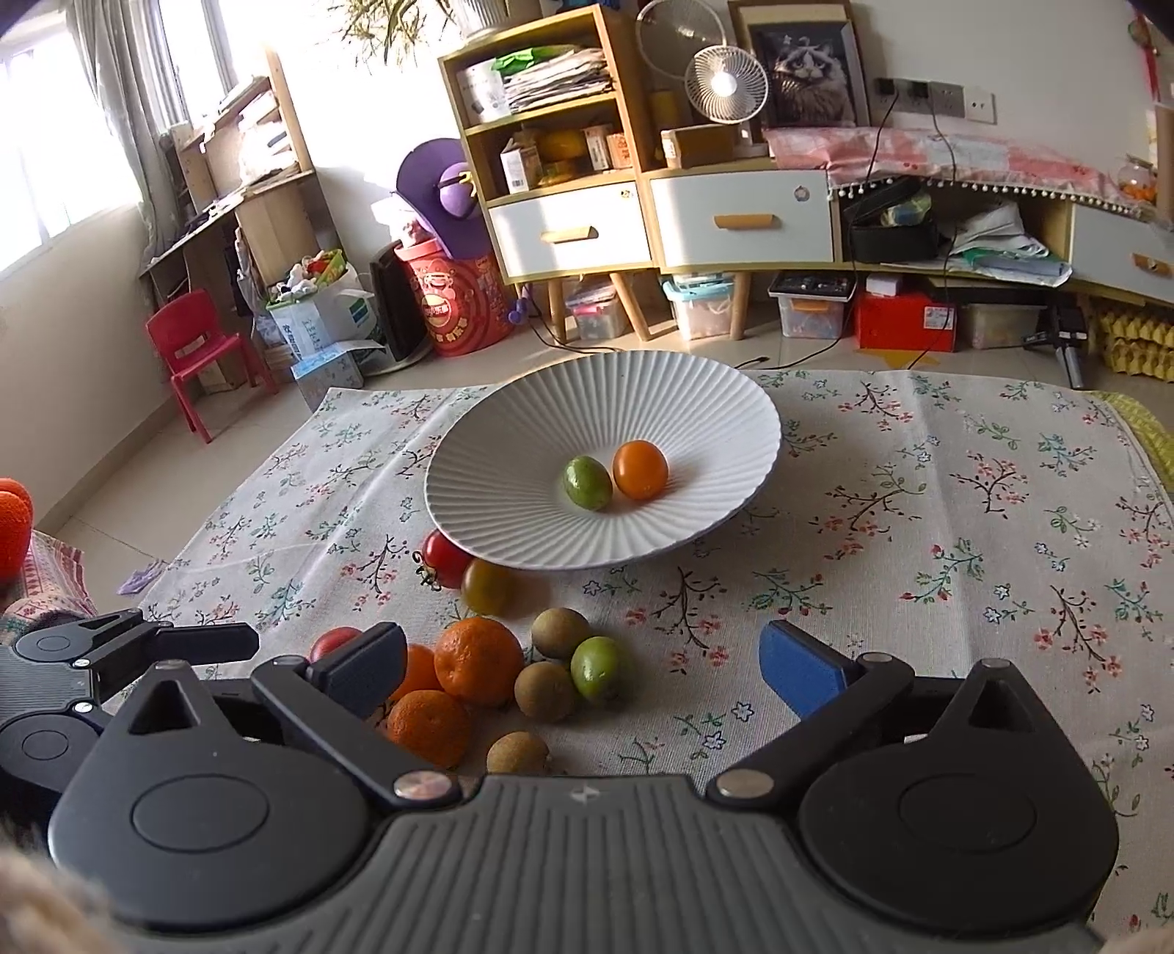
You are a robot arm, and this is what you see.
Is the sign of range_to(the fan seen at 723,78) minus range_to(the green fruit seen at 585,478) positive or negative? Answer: Positive
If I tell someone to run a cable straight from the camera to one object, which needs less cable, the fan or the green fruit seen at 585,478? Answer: The green fruit
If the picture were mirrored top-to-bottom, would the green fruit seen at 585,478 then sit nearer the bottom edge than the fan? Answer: No
